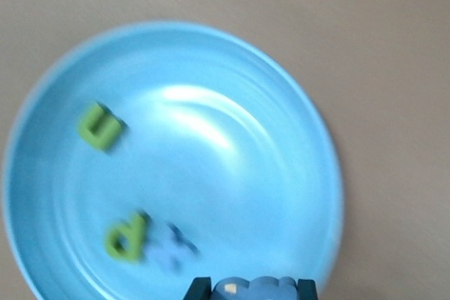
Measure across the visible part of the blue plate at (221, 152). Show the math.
Physical size: about 19.6 cm
Edge pixels: (4, 212), (326, 130)
Size in the image = sqrt((326 - 4)^2 + (212 - 130)^2) = 332 px
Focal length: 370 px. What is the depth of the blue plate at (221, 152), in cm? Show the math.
Distance = focal length * physical size / size in the image = 370 * 19.6 / 332 = 21.8 cm
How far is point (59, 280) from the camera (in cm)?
22.7
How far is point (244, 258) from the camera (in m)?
0.227
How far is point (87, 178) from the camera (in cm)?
23.5
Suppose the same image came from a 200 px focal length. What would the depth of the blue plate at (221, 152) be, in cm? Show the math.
Distance = focal length * physical size / size in the image = 200 * 19.6 / 332 = 11.8 cm
